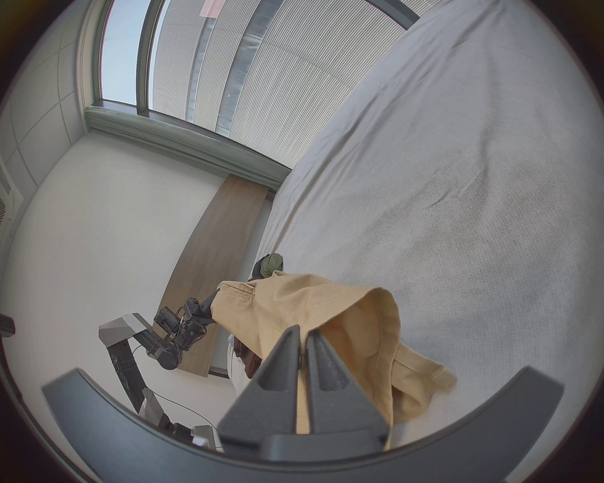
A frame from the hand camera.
Operator: dist the spot at pixel column 335, row 200 to the spot at pixel column 237, row 374, in cm? Just the number.
Robot: 77.2
Operator: How far away from the viewer does the spot at pixel column 369, row 108 sit, in cm? Just the number.
Robot: 38.5
Operator: Of the two, the spot at pixel column 335, row 200 and the spot at pixel column 381, row 196, which is closest to the camera?
Robot: spot at pixel column 381, row 196
Operator: So how far away from us is the spot at pixel column 286, row 140 in this picture, in cm? Just the number.
Robot: 115.6
Operator: When you look at this picture and think about how far things are from the camera, which would you say is nearer, the spot at pixel column 194, row 279 or the spot at pixel column 237, row 374?
Robot: spot at pixel column 237, row 374
Operator: What depth does the camera see the spot at pixel column 385, row 162 at, in cm? Just the number.
Robot: 25.0
Operator: What is the direct line distance between the spot at pixel column 194, row 279 and the spot at pixel column 381, row 196, in cm? Just the number.
Robot: 107.9
Operator: What is the direct line distance between the spot at pixel column 286, row 140 and the spot at pixel column 385, row 162, in cm? Just the number.
Robot: 115.1
